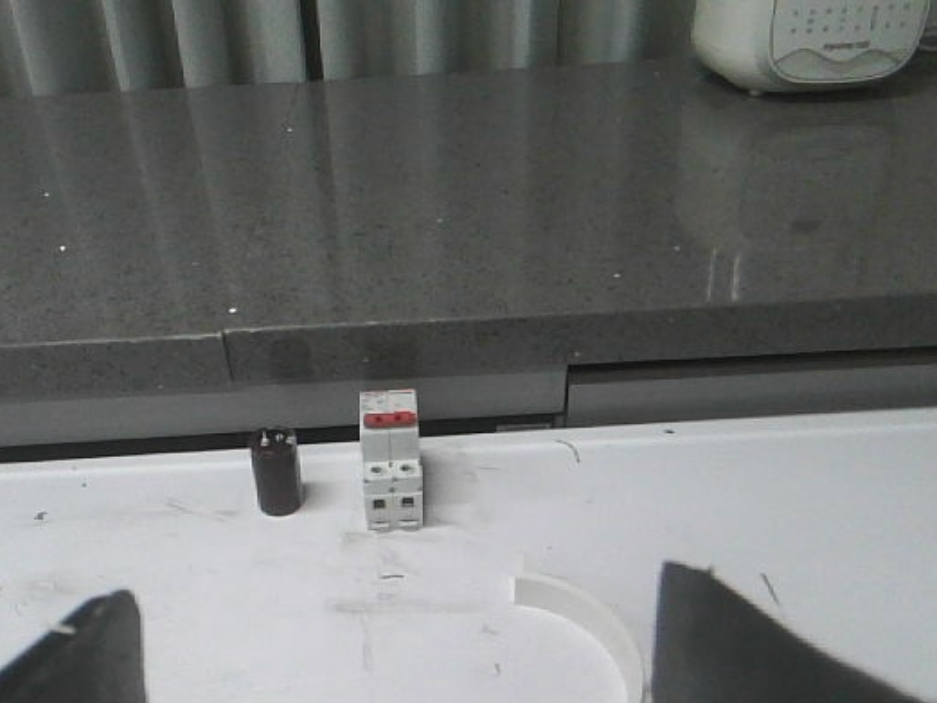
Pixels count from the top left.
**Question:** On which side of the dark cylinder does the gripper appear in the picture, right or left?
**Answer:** Right.

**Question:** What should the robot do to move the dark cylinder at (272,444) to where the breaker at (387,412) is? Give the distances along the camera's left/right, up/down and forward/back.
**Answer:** 2.8 inches right, 0.8 inches up, 0.5 inches back.

